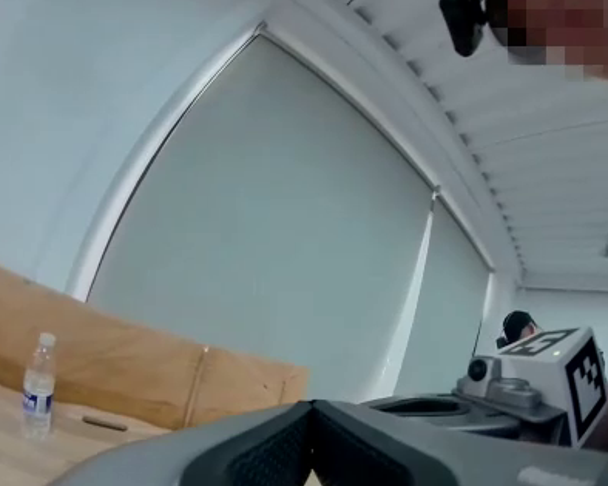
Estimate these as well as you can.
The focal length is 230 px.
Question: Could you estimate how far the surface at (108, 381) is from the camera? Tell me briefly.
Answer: From the lens, the surface at (108, 381) is about 18.4in away.

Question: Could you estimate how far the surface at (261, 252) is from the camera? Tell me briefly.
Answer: From the lens, the surface at (261, 252) is about 40.4in away.

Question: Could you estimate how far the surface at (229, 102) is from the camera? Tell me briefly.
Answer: From the lens, the surface at (229, 102) is about 41.3in away.

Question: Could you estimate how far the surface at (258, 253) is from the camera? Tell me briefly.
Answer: From the lens, the surface at (258, 253) is about 40.1in away.

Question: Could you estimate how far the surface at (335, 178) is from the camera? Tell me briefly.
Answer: From the lens, the surface at (335, 178) is about 51.9in away.

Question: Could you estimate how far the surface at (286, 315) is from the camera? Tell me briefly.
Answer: From the lens, the surface at (286, 315) is about 40.9in away.

